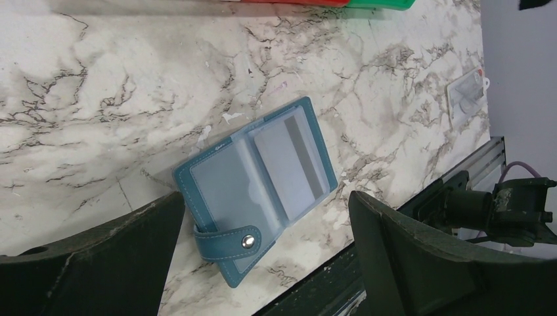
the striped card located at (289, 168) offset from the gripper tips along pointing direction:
3 inches.
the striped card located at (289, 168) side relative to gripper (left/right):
Right.
